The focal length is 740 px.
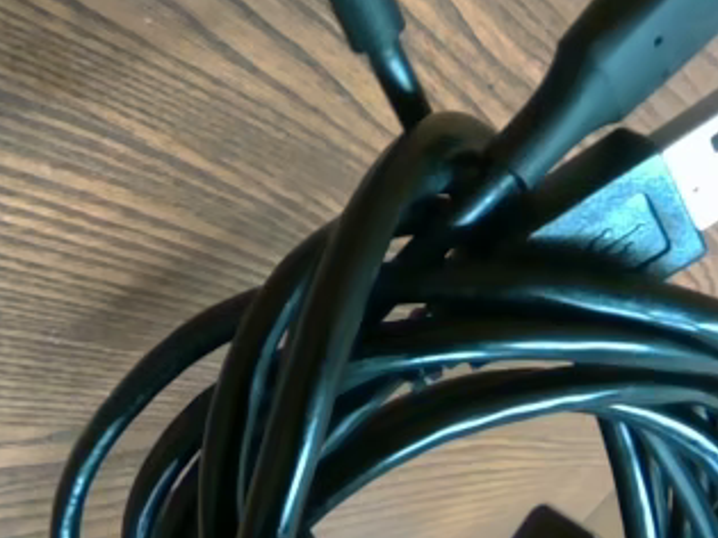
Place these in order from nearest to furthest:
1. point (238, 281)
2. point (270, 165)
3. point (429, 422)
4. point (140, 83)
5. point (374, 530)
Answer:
1. point (429, 422)
2. point (140, 83)
3. point (270, 165)
4. point (238, 281)
5. point (374, 530)

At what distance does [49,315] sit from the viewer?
7.12 inches

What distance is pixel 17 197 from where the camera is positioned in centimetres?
15.5

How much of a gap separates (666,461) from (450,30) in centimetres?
13.4

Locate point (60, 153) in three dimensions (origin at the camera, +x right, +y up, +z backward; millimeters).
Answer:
(-66, 25, -157)

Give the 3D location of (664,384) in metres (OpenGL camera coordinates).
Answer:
(0.042, -0.016, -0.110)

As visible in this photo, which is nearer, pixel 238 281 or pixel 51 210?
pixel 51 210

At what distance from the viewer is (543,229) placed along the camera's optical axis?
4.04 inches

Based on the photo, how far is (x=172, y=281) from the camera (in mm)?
202

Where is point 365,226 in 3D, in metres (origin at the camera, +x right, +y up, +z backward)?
(0.000, 0.005, -0.084)

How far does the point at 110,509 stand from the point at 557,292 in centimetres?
20.3

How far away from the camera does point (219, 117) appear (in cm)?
18.0

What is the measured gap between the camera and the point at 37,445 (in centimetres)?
20.6

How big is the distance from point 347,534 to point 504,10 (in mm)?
289

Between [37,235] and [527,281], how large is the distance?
11.7 centimetres

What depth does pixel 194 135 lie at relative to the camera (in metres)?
0.178

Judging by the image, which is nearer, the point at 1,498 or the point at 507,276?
the point at 507,276

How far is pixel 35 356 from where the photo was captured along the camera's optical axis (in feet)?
0.609

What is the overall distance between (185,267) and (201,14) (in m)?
0.071

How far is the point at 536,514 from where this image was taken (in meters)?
0.240

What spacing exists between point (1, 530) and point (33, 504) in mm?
13

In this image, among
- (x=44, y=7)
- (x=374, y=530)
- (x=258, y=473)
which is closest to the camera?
(x=258, y=473)
